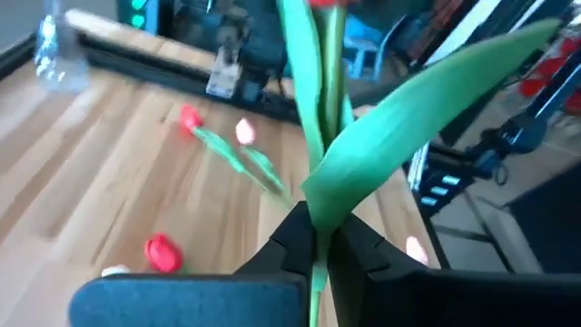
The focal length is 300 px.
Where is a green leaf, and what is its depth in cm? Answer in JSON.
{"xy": [301, 46], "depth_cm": 8.5}
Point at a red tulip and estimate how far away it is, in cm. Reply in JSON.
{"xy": [164, 255], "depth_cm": 31.7}
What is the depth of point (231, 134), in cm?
53.6
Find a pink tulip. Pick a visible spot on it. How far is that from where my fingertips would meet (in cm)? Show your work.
Where the fingertips would meet: pixel (319, 217), depth ≈ 11.0 cm
Pink tulip: pixel (245, 130), depth ≈ 51.8 cm
Forward = object depth - fingertip depth = 51.8 - 11.0 = 40.8 cm
Right of the fingertips ≈ -9.3 cm
Down from the fingertips ≈ -8.2 cm
Distance = sqrt(forward^2 + right^2 + down^2) = sqrt(40.8^2 + (-9.3)^2 + (-8.2)^2) = 42.6 cm
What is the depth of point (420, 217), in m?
0.564
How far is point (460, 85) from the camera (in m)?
0.068
